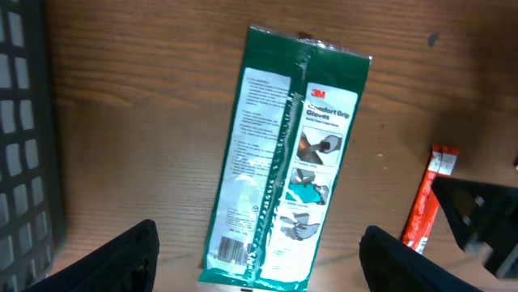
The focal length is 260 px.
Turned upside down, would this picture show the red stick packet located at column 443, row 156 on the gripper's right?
no
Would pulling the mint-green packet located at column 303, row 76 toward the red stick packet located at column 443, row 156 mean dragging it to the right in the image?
yes
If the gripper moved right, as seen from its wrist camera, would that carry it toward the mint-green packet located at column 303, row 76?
yes
